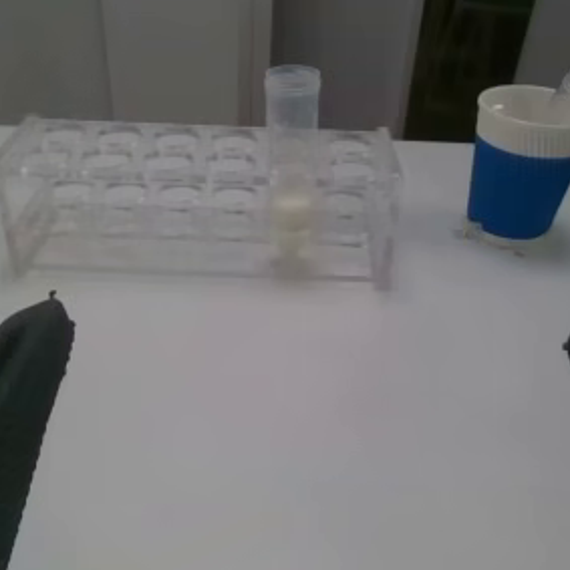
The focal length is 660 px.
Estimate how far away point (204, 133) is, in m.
0.42
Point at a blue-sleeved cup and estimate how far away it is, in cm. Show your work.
Pixel: (532, 150)
Edges: (480, 234), (550, 88)
Size in the image = √((550 − 480)² + (234 − 88)²) = 162 px
Physical size ≈ 10.5 cm
Depth = focal length × physical size / size in the image = 660 × 10.5 / 162 = 42.8 cm
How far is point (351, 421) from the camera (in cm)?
32.4
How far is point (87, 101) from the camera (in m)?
1.35
